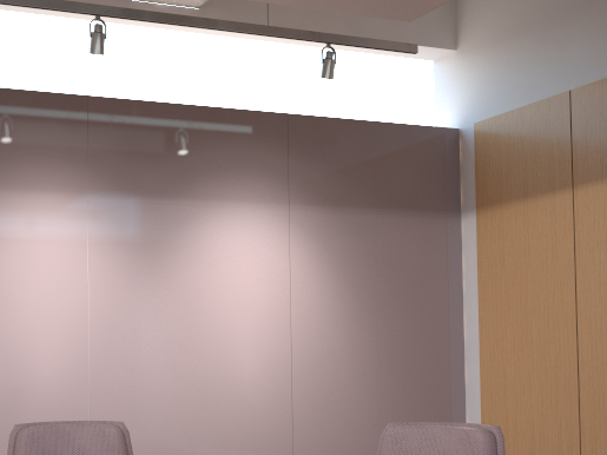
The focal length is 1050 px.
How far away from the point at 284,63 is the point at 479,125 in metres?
1.60

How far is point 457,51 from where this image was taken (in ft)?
28.8

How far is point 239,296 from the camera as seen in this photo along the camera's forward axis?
7.60 m

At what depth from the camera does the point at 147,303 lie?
7.26m

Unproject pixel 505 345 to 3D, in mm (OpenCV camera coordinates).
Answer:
(1516, 900, 8019)

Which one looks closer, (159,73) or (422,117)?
(159,73)

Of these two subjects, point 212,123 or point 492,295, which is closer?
point 212,123

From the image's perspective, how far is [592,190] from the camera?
7.32 meters

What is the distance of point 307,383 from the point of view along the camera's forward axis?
7772 mm

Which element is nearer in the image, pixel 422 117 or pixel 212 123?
pixel 212 123

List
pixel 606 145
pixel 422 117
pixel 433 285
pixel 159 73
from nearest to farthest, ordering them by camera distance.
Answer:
pixel 606 145
pixel 159 73
pixel 433 285
pixel 422 117

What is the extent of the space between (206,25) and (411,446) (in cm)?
330

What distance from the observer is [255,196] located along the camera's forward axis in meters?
7.75

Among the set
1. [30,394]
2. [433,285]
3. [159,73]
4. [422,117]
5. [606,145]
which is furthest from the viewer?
[422,117]

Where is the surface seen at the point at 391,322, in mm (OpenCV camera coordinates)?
(683, 740, 8180)

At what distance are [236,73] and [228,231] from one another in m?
1.33

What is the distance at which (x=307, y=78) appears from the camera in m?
8.47

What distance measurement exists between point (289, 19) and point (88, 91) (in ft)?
5.34

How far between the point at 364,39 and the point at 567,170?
181 cm

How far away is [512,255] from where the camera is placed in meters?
8.01

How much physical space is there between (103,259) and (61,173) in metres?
0.65

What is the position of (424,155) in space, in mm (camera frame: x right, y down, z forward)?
(956, -568, 8506)

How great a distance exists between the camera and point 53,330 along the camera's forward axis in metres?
6.92
